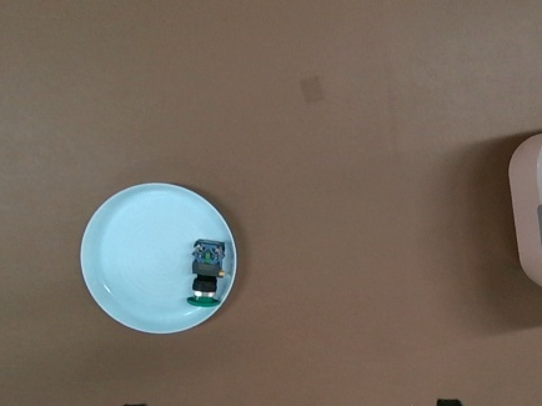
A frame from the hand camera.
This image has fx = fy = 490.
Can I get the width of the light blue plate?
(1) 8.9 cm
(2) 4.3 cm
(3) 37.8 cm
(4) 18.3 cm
(4) 18.3 cm

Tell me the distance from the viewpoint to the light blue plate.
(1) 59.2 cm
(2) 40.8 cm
(1) 59.2 cm

